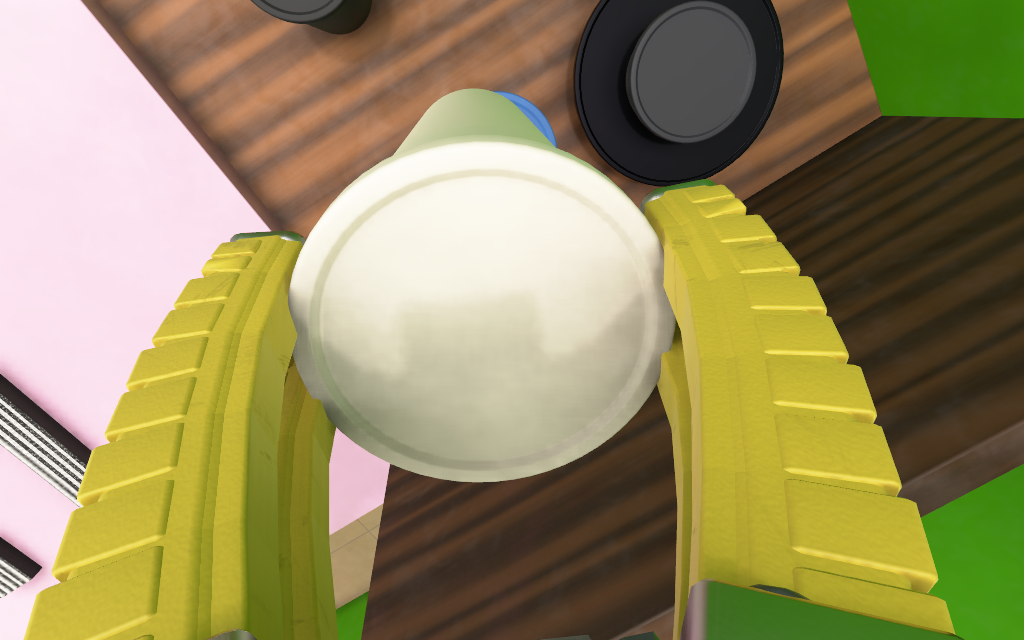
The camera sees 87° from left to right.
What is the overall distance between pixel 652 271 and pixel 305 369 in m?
0.083

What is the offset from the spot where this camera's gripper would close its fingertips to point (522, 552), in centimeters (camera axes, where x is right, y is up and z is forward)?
(1.6, -18.2, 25.9)

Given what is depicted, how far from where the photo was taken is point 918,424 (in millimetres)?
315

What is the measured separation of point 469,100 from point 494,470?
15.8 centimetres

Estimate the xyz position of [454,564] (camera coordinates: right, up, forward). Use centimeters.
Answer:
(-4.6, -19.6, 43.5)

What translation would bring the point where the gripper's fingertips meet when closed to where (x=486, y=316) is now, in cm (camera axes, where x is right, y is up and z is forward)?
(0.2, -0.8, -2.1)

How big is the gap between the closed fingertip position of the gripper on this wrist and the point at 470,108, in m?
0.088

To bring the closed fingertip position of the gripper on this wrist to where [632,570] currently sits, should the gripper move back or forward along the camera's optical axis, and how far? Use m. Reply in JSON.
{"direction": "forward", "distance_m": 0.195}

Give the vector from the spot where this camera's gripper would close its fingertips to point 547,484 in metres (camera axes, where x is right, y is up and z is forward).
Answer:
(0.037, -0.146, 0.305)

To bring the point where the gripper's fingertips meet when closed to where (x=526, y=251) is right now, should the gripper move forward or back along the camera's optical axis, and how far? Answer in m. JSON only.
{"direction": "back", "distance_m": 0.028}

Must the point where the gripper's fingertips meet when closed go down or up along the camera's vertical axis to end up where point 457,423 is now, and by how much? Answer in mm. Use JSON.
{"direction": "down", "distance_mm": 36}

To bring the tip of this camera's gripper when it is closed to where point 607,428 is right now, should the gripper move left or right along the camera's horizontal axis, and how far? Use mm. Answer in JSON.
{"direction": "right", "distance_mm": 33}

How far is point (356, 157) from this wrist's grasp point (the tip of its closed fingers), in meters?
0.528

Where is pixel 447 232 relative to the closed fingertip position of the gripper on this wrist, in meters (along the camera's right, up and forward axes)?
(-0.006, 0.010, -0.031)

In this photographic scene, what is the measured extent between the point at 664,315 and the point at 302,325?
8.3 centimetres

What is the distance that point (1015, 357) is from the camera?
31.6 centimetres

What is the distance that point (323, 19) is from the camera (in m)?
0.423

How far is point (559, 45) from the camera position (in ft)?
1.954

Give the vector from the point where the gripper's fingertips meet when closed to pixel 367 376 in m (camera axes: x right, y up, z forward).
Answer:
(-0.027, -0.023, -0.015)

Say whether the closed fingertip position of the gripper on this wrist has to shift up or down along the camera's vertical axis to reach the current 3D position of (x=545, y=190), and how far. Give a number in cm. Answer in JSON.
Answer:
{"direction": "up", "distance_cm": 1.8}
